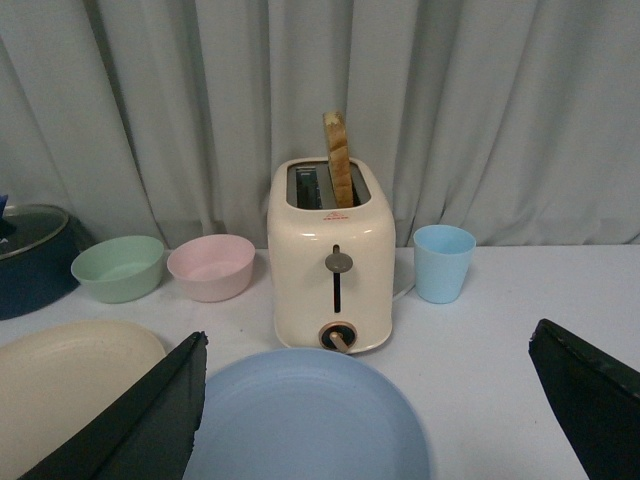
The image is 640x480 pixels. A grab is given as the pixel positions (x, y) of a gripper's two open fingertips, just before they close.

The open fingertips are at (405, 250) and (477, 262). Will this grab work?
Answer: Yes

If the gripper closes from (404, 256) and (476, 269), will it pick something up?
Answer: Yes

